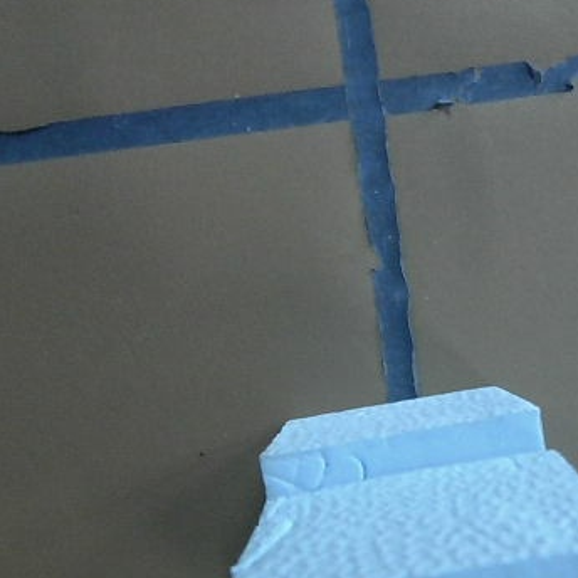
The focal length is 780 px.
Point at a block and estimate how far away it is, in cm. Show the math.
Position in the image: (325, 451)
Opposite edges: (261, 462), (538, 413)
Size in the image = sqrt((538 - 261)**2 + (462 - 413)**2) = 281 px
Actual size ~ 6.1 cm
Distance from the camera = focal length * actual size / size in the image = 780 * 6.1 / 281 = 16.9 cm
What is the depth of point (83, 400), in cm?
21.9
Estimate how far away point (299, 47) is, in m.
0.218
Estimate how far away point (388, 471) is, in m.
0.164
